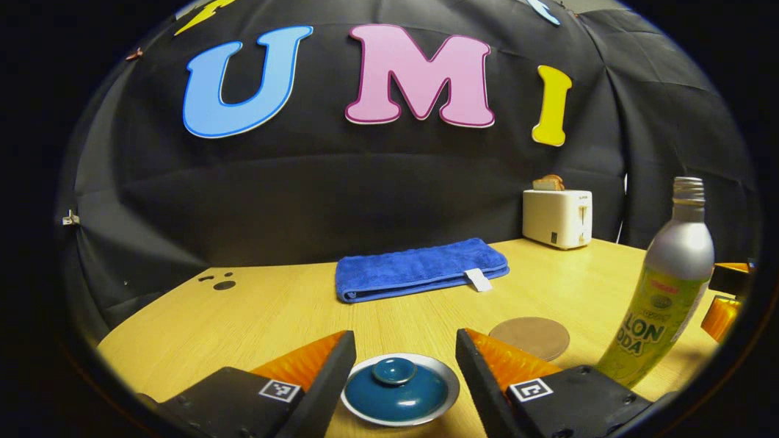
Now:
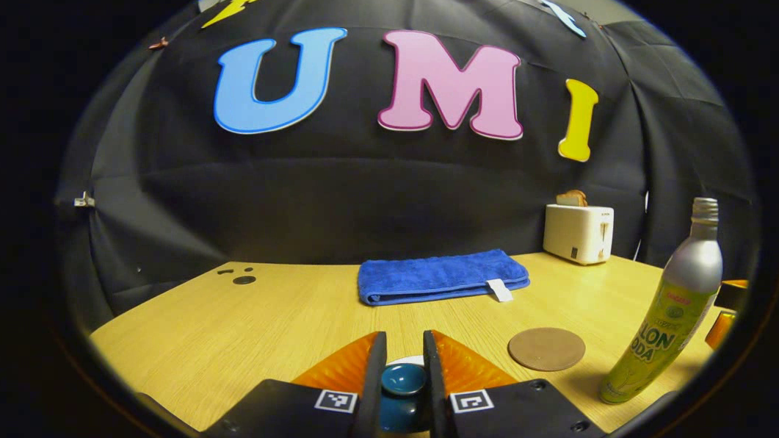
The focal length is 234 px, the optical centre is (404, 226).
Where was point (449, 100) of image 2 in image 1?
[417, 91]
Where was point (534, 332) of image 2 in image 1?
[515, 322]
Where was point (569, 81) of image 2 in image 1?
[541, 68]
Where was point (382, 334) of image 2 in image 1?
[350, 332]
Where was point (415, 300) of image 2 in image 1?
[393, 295]
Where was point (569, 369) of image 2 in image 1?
[554, 360]
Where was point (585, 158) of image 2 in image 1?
[560, 143]
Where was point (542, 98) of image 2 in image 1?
[513, 85]
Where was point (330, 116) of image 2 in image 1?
[298, 114]
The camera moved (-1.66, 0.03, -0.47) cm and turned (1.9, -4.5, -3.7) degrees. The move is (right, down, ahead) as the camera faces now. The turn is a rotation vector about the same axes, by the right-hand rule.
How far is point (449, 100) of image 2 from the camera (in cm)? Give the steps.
In image 1: (417, 91)
Lens distortion: too large to triangulate
Depth by eye ≈ 44.2 cm
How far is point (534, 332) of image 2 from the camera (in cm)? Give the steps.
In image 1: (515, 322)
Lens distortion: too large to triangulate
Depth by eye ≈ 23.7 cm
